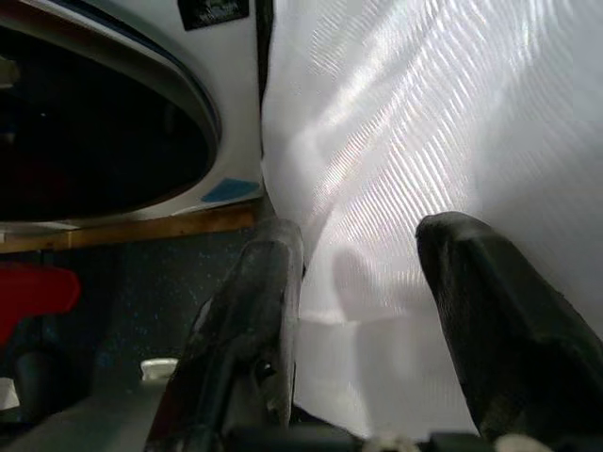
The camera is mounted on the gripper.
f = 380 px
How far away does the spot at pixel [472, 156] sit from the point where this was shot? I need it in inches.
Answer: Around 3.8 in.
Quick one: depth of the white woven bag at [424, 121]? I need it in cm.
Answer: Around 10.9 cm.
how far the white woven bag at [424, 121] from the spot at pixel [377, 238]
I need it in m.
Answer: Around 0.045 m.
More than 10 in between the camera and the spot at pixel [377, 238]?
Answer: No.
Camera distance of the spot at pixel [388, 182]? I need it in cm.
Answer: Around 12.4 cm.
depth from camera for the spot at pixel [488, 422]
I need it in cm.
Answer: Around 7.1 cm.
